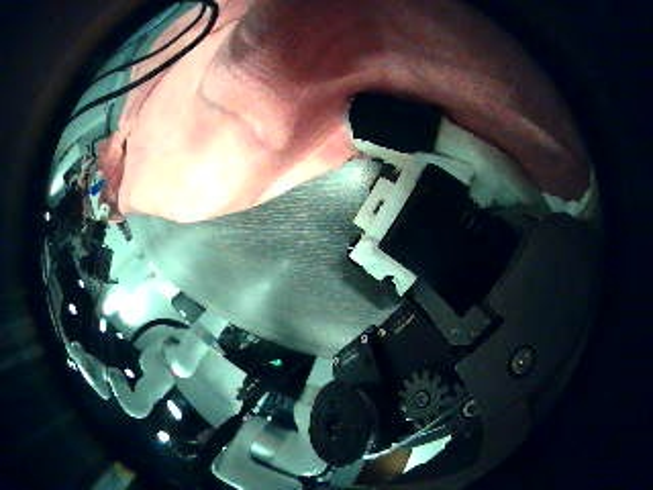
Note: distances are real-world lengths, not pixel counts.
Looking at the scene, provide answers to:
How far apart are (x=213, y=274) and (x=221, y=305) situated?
106 millimetres

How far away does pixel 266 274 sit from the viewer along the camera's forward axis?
0.406 ft

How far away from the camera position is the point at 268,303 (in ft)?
0.502

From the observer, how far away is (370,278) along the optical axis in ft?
0.291

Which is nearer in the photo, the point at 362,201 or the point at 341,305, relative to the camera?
the point at 362,201

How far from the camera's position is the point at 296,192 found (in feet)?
0.247

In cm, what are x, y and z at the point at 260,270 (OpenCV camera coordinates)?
(-5.2, 2.5, 12.4)

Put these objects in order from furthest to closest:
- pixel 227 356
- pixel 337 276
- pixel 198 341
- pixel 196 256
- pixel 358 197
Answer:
pixel 227 356
pixel 198 341
pixel 196 256
pixel 337 276
pixel 358 197

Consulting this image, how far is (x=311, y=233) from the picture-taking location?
0.086 metres

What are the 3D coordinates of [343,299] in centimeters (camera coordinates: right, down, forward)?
(1.7, 4.2, 10.6)

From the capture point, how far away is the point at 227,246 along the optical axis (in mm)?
124

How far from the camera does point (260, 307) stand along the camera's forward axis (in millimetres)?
168

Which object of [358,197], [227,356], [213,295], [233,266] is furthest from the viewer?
[227,356]

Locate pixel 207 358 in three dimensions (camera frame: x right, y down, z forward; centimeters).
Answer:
(-314.8, 324.8, 290.6)

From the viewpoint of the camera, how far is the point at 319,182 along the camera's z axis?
6.9cm

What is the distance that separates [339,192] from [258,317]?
0.665 ft

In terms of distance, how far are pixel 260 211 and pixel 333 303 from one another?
0.084m

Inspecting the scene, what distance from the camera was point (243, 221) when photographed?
0.100 m

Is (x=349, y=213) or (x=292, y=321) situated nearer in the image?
(x=349, y=213)

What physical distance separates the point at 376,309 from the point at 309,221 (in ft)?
0.256

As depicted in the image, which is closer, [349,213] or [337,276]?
[349,213]

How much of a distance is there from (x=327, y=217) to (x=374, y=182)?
0.028m
